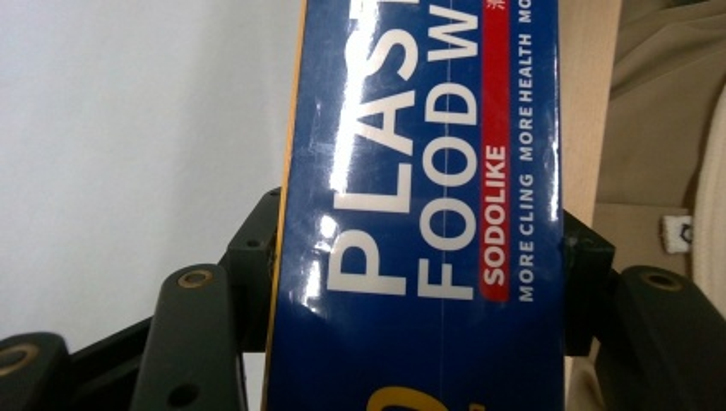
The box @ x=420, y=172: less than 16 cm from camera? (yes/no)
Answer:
yes
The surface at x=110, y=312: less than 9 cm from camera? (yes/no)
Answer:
no
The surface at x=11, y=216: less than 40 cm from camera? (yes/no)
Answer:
yes
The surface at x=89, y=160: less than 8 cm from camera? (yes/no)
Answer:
no
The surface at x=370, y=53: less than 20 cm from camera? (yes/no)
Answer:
yes
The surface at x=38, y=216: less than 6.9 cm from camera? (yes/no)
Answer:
no
